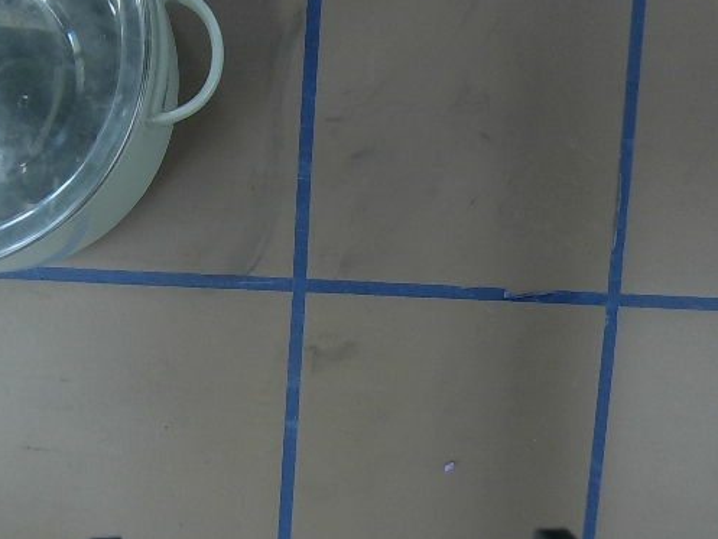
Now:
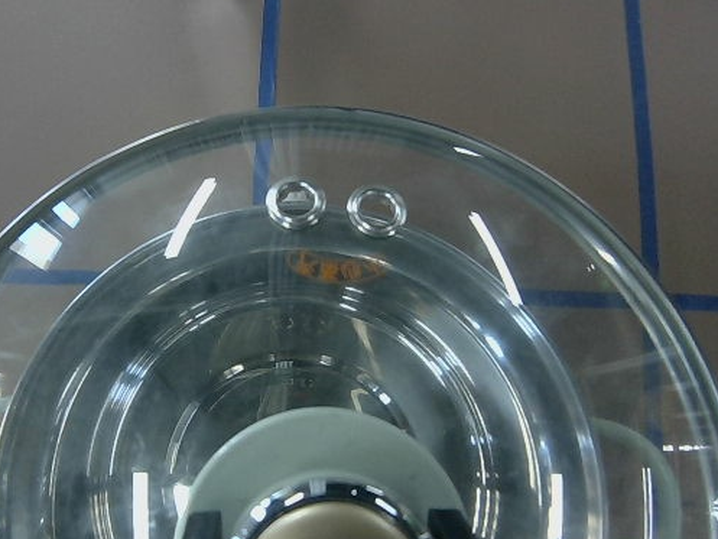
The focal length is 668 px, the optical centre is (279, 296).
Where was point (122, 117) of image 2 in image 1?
out of view
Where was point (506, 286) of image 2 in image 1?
out of view
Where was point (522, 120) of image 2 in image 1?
out of view
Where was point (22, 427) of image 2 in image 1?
out of view
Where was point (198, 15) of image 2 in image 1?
out of view
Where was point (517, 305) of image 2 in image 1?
out of view
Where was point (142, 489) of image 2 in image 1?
out of view
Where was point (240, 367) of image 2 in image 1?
out of view
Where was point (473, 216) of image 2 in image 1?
out of view
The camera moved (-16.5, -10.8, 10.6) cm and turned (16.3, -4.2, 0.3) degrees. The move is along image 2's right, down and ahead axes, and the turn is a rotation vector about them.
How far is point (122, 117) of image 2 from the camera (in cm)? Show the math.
In image 1: out of view, so can't triangulate
Depth ≈ 42.9 cm
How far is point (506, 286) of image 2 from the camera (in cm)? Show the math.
In image 1: out of view, so can't triangulate
Depth ≈ 20.5 cm
